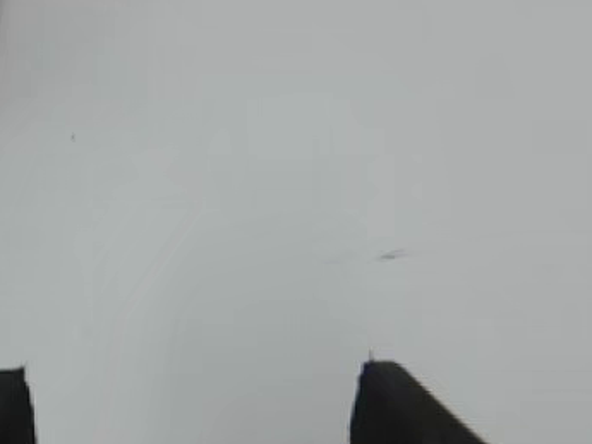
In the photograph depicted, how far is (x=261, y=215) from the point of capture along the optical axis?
385mm

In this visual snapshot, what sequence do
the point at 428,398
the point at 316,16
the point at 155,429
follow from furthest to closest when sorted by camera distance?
the point at 316,16 > the point at 155,429 > the point at 428,398

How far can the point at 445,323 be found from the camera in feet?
1.178

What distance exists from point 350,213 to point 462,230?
50 mm

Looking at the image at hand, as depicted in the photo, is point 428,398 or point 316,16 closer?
point 428,398

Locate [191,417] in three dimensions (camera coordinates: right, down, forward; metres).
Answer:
(-0.041, 0.077, 0.327)

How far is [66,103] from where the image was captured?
41.2 centimetres

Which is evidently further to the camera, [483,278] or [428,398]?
[483,278]

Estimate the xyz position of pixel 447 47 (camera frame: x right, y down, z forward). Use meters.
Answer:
(0.077, -0.090, 0.453)

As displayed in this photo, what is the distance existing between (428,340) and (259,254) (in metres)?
0.080

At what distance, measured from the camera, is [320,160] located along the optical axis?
1.328 feet

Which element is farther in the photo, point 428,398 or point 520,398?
point 520,398

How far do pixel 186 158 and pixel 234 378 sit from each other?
0.379 feet

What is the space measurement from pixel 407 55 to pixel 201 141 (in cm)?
12.0

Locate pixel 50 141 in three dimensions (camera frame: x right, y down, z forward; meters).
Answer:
(-0.118, -0.039, 0.398)

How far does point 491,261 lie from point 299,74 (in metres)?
0.137

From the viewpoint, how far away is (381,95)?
0.431 metres

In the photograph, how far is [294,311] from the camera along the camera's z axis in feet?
1.174

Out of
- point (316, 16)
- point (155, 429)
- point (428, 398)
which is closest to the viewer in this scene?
point (428, 398)

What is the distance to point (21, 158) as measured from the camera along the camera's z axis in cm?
39.1

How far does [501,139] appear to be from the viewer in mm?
419

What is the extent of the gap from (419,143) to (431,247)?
5.9cm

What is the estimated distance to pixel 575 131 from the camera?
424 millimetres
